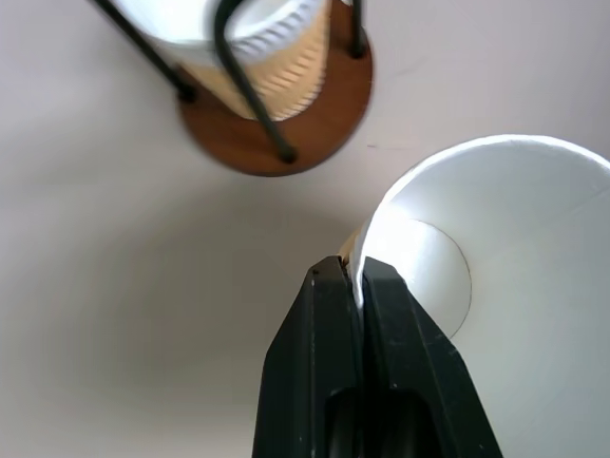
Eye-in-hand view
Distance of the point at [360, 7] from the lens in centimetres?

around 19.5 cm

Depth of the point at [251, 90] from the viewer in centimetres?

around 15.0 cm

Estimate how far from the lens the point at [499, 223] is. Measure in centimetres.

around 11.7 cm

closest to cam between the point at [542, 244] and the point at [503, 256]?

the point at [542, 244]

